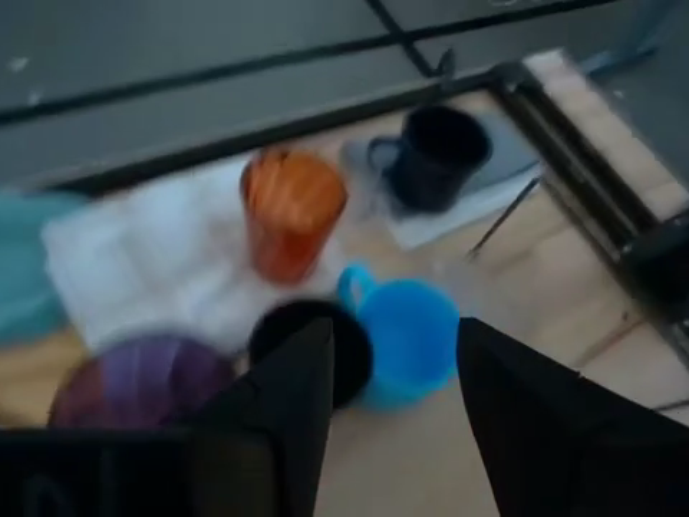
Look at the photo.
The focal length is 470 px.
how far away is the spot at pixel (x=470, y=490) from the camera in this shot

Depth: 0.404 metres.

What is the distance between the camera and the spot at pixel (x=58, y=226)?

0.435 metres from the camera.

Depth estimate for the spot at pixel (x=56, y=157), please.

The depth is 1.541 metres.

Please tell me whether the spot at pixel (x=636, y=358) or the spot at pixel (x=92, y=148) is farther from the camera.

The spot at pixel (x=92, y=148).

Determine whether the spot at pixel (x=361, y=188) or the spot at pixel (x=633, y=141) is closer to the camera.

That's the spot at pixel (x=361, y=188).

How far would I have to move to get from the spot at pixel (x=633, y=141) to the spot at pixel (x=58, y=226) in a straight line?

The distance is about 0.774 metres.

